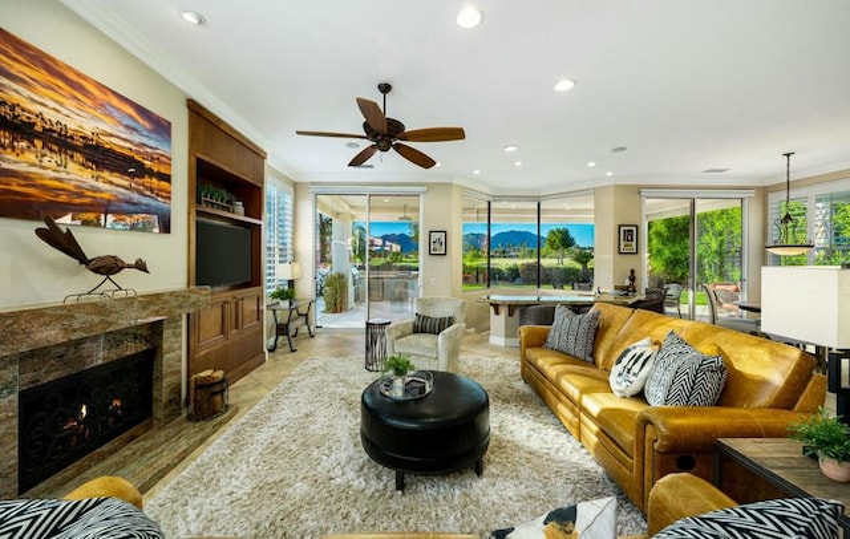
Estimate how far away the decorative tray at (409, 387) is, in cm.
239.5
